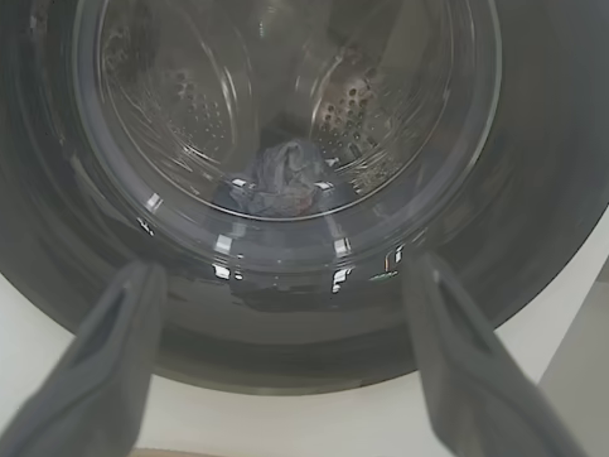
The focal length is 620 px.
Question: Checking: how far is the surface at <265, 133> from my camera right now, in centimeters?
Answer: 44.3

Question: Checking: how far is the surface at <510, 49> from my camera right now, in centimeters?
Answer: 38.7

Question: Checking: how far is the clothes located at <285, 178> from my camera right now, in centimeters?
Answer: 46.1

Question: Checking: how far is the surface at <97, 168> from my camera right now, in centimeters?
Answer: 42.6

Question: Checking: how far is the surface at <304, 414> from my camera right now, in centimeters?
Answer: 54.6

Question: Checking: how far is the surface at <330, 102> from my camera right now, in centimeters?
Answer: 43.3

